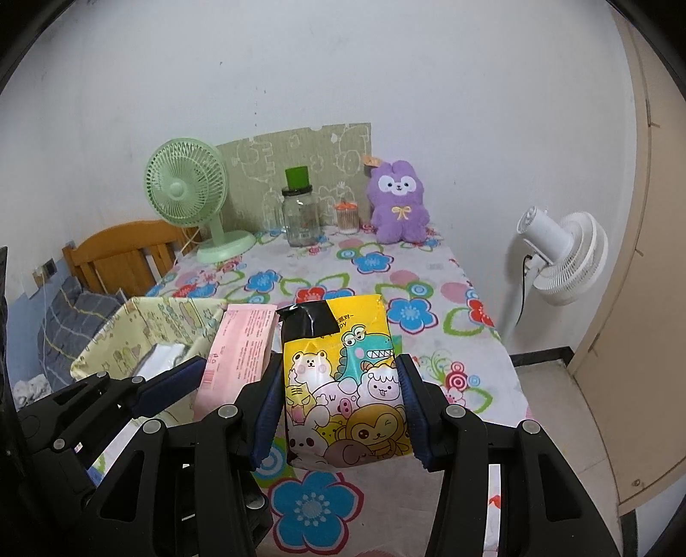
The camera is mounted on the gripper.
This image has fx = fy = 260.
The nearer to the camera, of the spot at pixel (553, 350) and the spot at pixel (502, 191), is the spot at pixel (502, 191).
In the comparison between the spot at pixel (534, 254) and the spot at pixel (159, 223), the closer to the camera is the spot at pixel (534, 254).
The Euclidean distance from the spot at pixel (302, 232) to the spot at pixel (159, 223) measures 0.536 m.
From the viewpoint of this photo, the spot at pixel (335, 249) is 0.602 m away.
The spot at pixel (367, 414) is at a depth of 0.091 m.
The spot at pixel (302, 232) is at a depth of 0.607 m.
